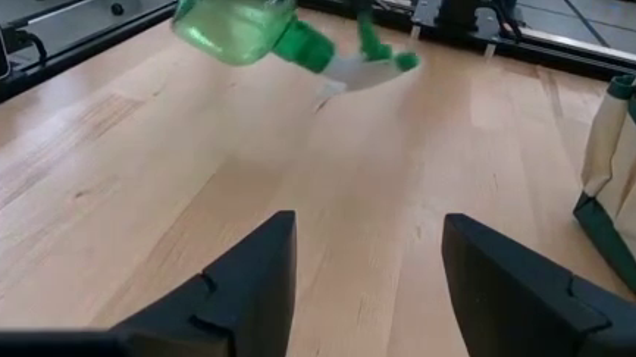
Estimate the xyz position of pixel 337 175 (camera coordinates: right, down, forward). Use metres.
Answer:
(0.014, -0.003, 0.363)

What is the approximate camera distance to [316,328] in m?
0.249

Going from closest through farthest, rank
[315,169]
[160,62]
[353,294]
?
[353,294] → [315,169] → [160,62]

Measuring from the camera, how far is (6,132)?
0.346 meters

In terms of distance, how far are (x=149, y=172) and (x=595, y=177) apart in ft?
1.047

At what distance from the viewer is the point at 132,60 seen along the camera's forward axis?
1.548ft

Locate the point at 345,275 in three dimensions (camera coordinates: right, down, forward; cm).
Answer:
(1.6, 5.6, 28.3)

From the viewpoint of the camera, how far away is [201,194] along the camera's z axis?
0.322 meters

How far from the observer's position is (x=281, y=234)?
9.2cm

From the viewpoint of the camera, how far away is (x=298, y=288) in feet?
0.884

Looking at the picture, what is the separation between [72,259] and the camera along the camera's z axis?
0.861 ft

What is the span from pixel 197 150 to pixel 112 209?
0.277ft

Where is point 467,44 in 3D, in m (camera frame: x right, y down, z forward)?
(0.211, -0.189, 0.658)

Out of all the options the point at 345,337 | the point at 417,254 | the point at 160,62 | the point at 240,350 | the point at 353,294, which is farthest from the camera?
the point at 160,62

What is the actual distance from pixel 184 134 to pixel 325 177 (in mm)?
118

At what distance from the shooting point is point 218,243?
289 millimetres

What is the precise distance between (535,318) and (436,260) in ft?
0.789

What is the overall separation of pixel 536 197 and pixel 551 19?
4120mm

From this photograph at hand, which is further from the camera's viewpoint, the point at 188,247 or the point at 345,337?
the point at 188,247

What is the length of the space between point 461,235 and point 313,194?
0.811 feet

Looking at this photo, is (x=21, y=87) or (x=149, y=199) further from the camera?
(x=21, y=87)

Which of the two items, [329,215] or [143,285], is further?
[329,215]

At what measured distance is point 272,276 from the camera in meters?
0.078
